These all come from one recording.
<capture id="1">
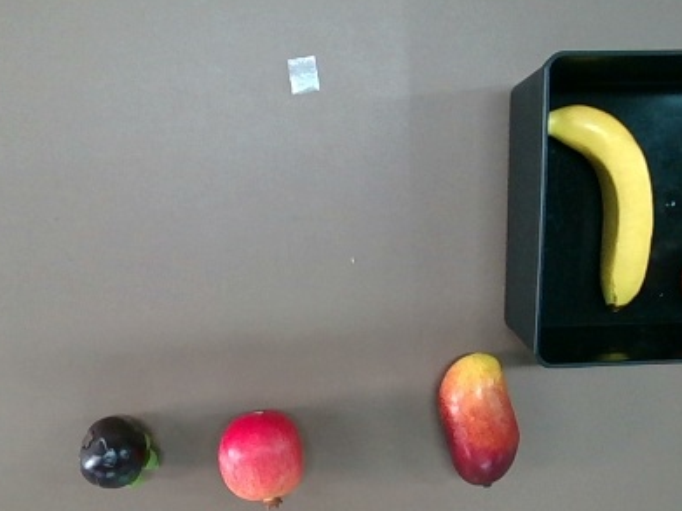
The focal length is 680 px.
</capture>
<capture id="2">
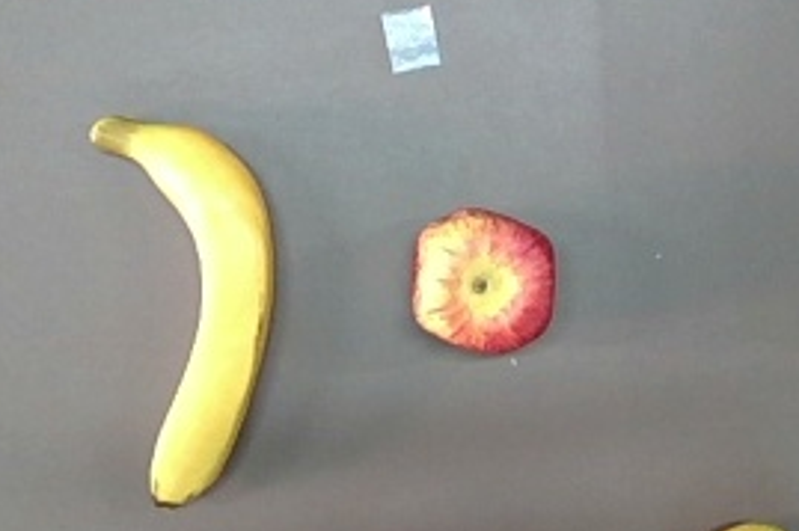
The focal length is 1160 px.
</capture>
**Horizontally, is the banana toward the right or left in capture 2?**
left

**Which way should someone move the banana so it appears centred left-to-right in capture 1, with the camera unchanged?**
left

